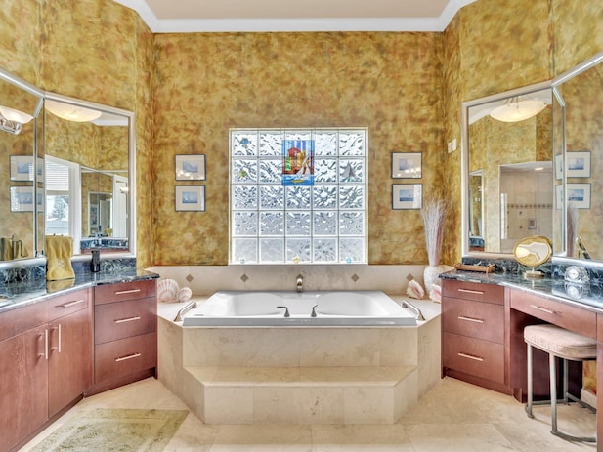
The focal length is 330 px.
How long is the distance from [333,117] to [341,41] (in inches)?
29.6

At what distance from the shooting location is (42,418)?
1.88 m

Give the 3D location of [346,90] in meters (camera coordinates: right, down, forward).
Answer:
(0.45, -1.36, 3.33)

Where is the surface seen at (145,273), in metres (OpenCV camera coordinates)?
(-1.31, 0.40, 2.77)

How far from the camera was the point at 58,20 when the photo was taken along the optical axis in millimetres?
2631

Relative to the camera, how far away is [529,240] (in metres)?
2.57

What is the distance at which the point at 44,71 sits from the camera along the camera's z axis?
259 cm

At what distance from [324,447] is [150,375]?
1553mm

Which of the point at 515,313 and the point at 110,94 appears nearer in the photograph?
the point at 515,313

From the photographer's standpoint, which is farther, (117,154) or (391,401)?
(117,154)

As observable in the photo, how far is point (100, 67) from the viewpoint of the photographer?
2.84 m

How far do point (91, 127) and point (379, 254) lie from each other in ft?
9.45

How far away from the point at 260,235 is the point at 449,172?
1.98 meters

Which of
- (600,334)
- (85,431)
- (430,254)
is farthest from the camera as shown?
(430,254)

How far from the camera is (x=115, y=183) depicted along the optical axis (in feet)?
9.65

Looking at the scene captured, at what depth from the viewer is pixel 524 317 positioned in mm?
2269

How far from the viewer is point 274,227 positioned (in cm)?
344

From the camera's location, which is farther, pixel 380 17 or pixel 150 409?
pixel 380 17

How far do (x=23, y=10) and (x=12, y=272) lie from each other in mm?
1870

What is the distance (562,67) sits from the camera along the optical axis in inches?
97.2

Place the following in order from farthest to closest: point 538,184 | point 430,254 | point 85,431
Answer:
point 430,254 > point 538,184 > point 85,431

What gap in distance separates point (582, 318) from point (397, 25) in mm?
2949

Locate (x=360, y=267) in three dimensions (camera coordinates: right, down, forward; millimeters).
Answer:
(586, 410, 3314)
